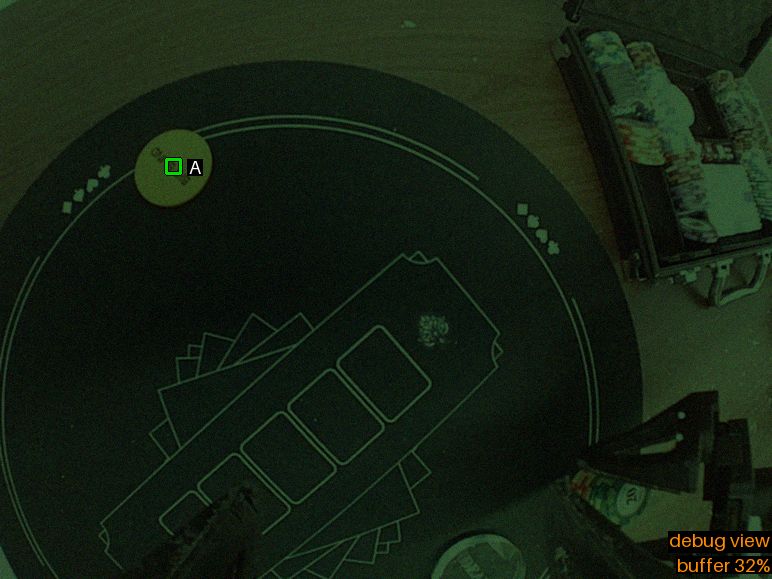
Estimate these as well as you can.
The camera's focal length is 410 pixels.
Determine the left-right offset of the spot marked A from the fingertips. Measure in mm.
134 left

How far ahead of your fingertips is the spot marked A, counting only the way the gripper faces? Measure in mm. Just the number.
152

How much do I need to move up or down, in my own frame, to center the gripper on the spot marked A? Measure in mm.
72 up

